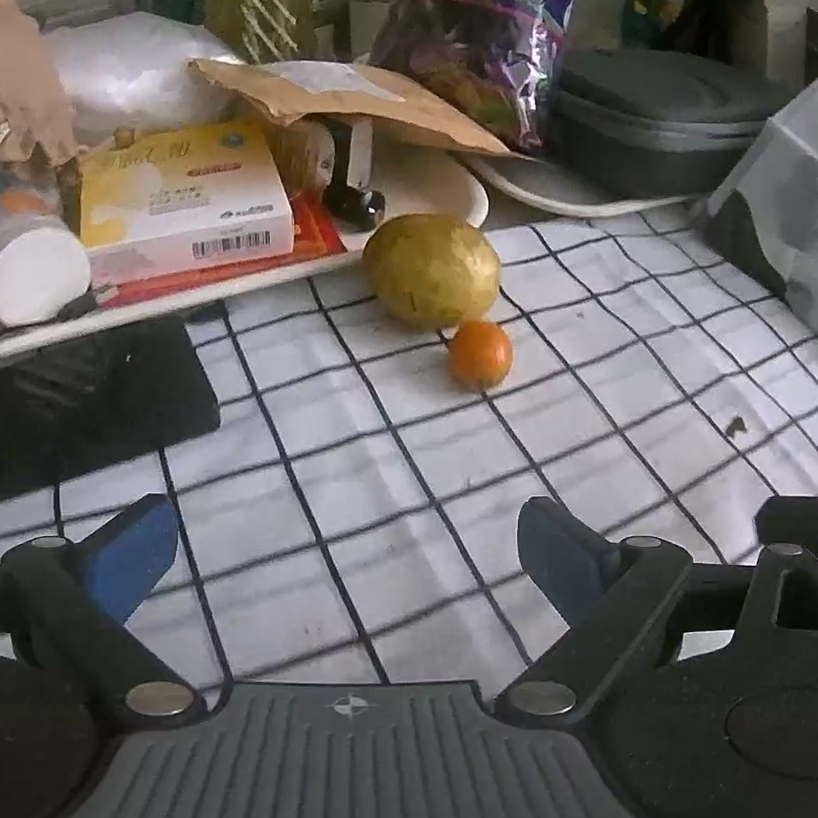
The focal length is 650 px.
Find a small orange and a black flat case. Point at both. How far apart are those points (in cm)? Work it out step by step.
Small orange: at (477, 355), depth ≈ 27.6 cm
Black flat case: at (51, 417), depth ≈ 25.5 cm
Difference across the image ≈ 18.4 cm
Depth difference = 27.6 − 25.5 = 2.1 cm
Total distance = √(difference across the image² + depth difference²) = √(18.4² + 2.1²) = 18.5 cm
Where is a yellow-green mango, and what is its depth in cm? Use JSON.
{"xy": [429, 281], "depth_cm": 28.2}
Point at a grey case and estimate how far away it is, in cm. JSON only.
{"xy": [659, 129], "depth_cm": 34.9}
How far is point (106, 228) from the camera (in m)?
0.311
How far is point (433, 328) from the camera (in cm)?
29.7
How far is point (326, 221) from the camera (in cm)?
36.4
